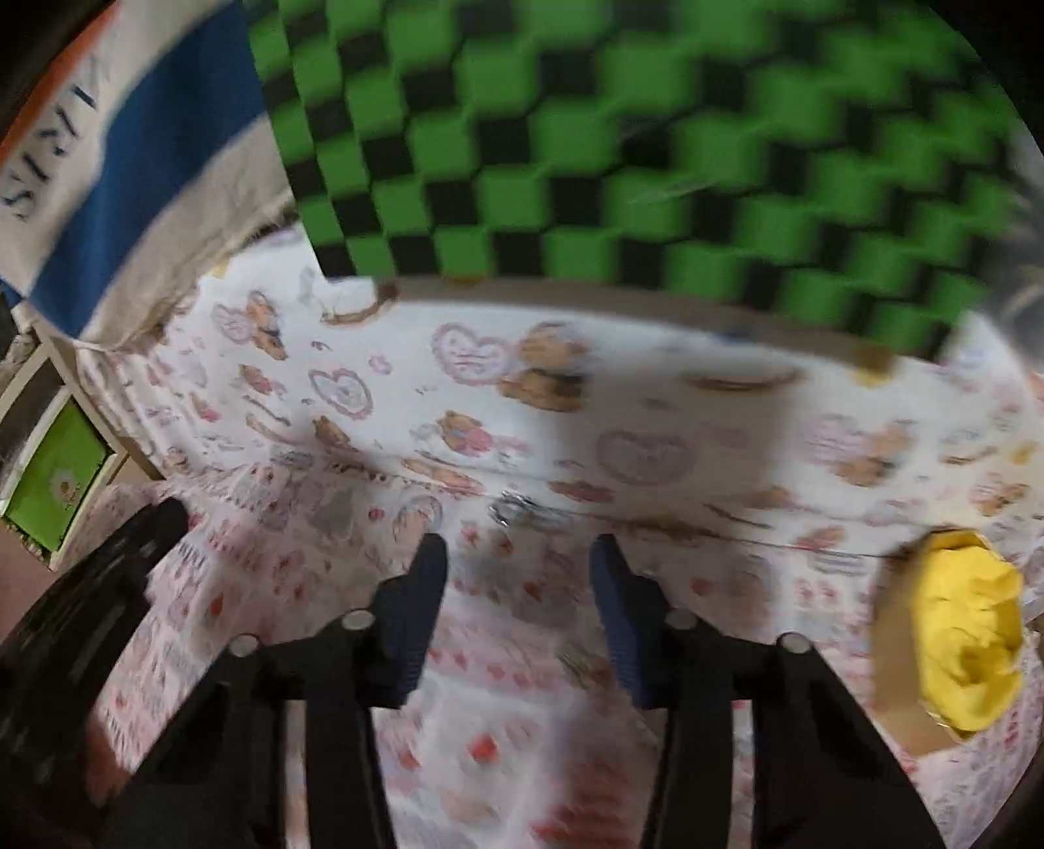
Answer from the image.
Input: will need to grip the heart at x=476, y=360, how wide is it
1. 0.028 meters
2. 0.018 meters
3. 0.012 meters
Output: 1.
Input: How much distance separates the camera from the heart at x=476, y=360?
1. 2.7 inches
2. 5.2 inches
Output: 2.
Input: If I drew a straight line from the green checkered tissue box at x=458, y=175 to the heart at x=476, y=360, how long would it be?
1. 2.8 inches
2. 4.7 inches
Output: 1.
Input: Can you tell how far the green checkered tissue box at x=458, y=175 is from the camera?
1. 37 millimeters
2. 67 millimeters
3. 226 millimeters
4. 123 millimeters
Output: 2.
